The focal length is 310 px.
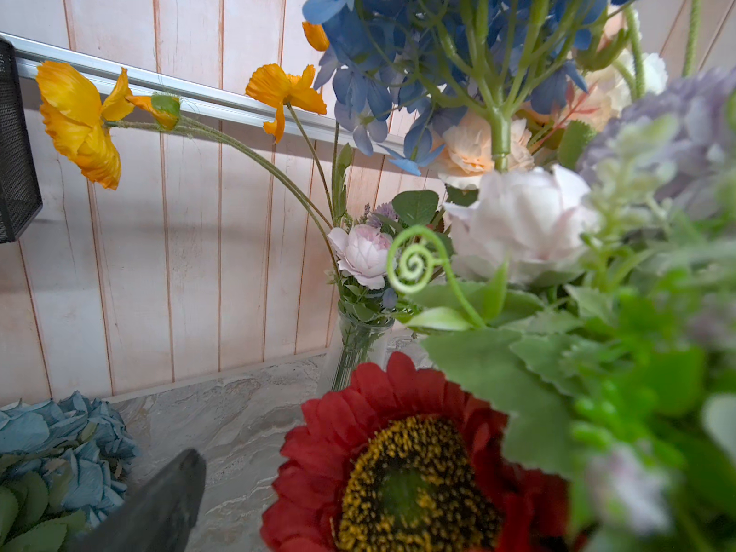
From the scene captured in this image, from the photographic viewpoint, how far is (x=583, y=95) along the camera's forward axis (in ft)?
0.641

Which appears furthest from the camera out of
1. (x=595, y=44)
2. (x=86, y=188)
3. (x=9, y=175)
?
(x=86, y=188)

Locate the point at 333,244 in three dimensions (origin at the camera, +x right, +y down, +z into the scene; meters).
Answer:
(-0.034, -0.027, 0.291)

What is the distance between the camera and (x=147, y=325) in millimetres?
432

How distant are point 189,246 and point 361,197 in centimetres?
29.9

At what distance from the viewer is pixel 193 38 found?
35.9 centimetres

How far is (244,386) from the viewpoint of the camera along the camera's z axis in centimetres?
48.0

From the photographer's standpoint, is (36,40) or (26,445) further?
(36,40)

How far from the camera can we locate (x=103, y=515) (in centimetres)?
25.1

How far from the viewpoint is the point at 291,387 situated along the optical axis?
501 mm

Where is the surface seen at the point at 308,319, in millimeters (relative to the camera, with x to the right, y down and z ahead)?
(-120, 80, 602)

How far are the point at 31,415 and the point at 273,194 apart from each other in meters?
0.354

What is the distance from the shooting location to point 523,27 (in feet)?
0.512

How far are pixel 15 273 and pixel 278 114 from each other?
352mm

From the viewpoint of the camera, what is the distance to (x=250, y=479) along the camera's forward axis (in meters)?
0.355

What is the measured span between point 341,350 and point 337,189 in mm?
172

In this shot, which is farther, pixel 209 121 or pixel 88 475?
pixel 209 121

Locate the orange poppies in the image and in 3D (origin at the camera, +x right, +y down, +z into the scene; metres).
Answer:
(78, 120), at (-0.168, -0.085, 0.174)

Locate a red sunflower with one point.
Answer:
(405,468)
